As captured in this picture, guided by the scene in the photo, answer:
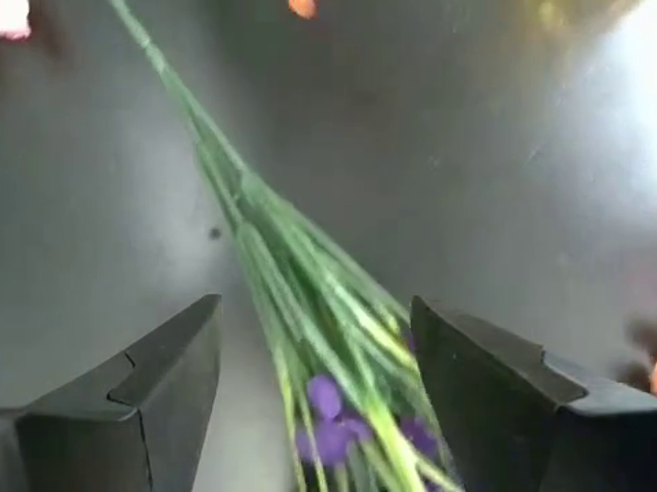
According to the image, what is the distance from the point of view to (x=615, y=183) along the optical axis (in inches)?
8.99

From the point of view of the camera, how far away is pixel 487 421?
7.7cm

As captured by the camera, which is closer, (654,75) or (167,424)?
(167,424)

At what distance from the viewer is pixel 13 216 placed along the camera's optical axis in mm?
186

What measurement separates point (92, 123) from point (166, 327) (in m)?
0.152

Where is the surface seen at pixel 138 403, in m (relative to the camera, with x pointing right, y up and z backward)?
(-0.026, -0.021, -0.057)

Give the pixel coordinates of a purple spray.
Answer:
(329, 424)

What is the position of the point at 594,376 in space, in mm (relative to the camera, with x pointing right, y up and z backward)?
(40, -20, -70)

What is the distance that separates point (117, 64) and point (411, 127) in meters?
0.141

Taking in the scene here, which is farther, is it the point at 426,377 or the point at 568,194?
the point at 568,194

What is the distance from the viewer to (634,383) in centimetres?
22.5

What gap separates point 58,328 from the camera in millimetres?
187

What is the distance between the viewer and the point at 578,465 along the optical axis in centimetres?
5.8

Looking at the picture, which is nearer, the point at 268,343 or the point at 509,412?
the point at 509,412

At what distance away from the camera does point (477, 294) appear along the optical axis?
21.5 centimetres

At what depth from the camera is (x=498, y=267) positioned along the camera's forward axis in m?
0.218

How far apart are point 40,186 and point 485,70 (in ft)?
0.711

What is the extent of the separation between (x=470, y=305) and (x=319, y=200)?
8.6 centimetres
